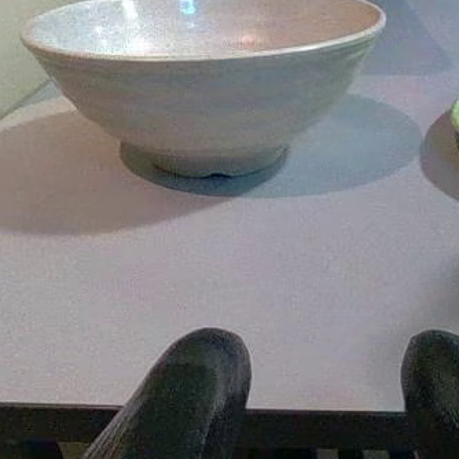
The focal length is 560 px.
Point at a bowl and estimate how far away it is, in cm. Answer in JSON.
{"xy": [199, 74], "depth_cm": 20.0}
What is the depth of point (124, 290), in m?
0.21
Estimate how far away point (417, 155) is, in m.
0.30
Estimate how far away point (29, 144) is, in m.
0.33
